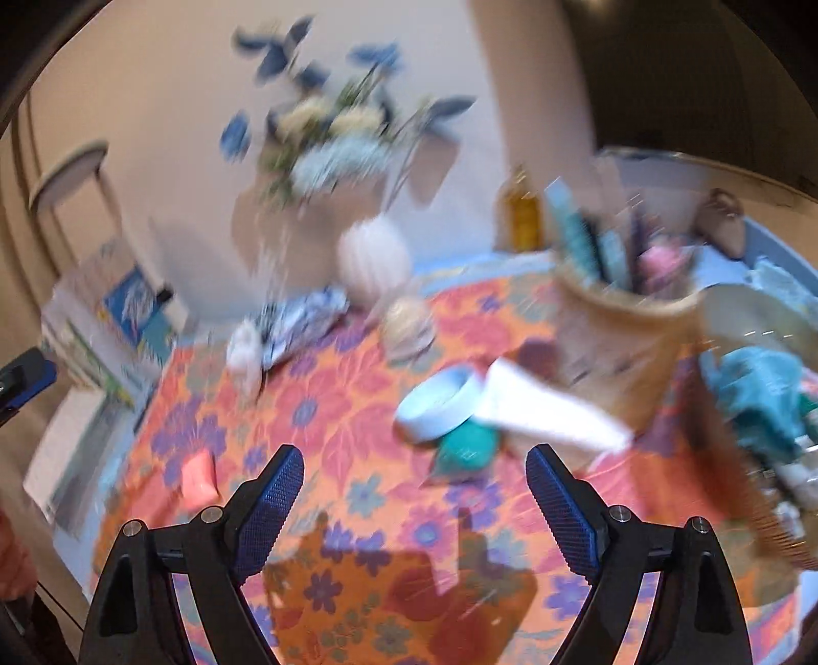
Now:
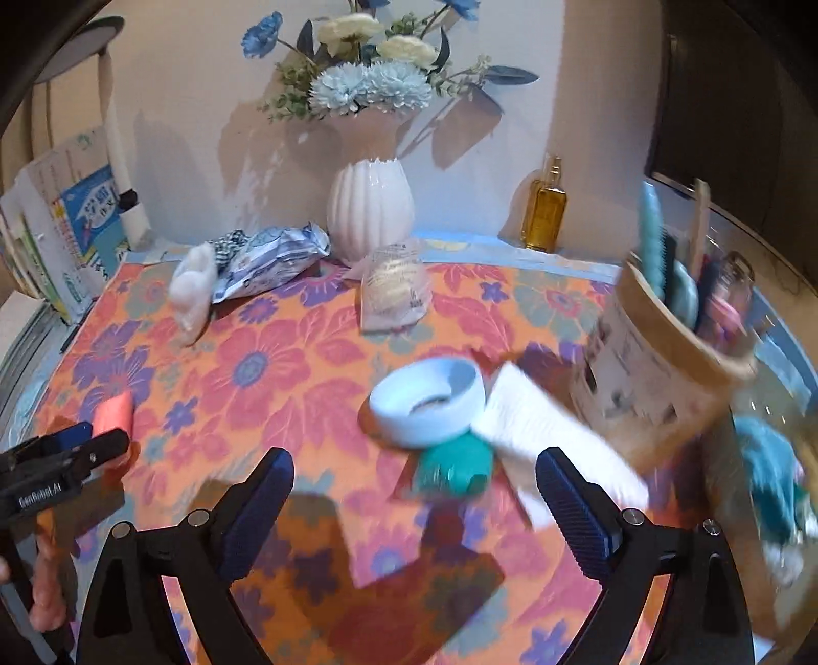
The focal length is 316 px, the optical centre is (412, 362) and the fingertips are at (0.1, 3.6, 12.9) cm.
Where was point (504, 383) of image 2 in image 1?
[493, 376]
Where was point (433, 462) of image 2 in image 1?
[445, 447]
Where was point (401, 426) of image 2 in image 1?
[417, 426]
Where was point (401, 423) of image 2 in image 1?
[417, 424]
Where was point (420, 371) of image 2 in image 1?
[432, 383]
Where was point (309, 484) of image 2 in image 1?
[361, 486]
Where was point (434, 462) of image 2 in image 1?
[446, 447]
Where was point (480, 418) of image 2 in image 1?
[478, 406]
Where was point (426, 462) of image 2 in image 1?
[441, 448]
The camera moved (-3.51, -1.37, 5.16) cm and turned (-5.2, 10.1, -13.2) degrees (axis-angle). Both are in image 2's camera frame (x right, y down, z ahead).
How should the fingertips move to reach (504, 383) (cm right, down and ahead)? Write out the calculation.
Match in image 1: (493, 376)
Lens distortion: small
Without the rotation = (493, 376) rotated by (5.2, -10.1, 13.2) degrees = (434, 359)
Shift in x = 434 - 504 = -70 px
Pixels from centre = 434 - 412 = 22 px
Depth = (focal length * move right - pixels from centre * move ahead) / shift = (316 * (-3.51) - 22 * 5.16) / (-70) = (-1109.16 - 113.52) / (-70) = -1222.68 / (-70) = 17.5 cm
Right of the camera = (x - centre x) * depth / focal length = (504 - 412) * 17.5 / 316 = 5.1 cm
Down from the camera = (y - centre y) * depth / focal length = (383 - 362) * 17.5 / 316 = 1.2 cm
Offset = (right, down, depth) - fingertips = (5.1, 1.2, 17.5) - (0.1, 3.6, 12.9) = (5.0, -2.4, 4.6) cm
Between the fingers? no
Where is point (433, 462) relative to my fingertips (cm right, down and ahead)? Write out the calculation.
Match in image 1: (445, 447)
Lens distortion: small
Without the rotation = (445, 447) rotated by (5.2, -10.1, 13.2) degrees = (373, 416)
Shift in x = 373 - 433 = -60 px
Pixels from centre = 373 - 412 = -39 px
Depth = (focal length * move right - pixels from centre * move ahead) / shift = (316 * (-3.51) - (-39) * 5.16) / (-60) = (-1109.16 - (-201.24)) / (-60) = -907.92 / (-60) = 15.1 cm
Right of the camera ≈ 1.0 cm
Down from the camera ≈ 5.0 cm
Offset = (right, down, depth) - fingertips = (1.0, 5.0, 15.1) - (0.1, 3.6, 12.9) = (0.9, 1.4, 2.2) cm
Between the fingers? no
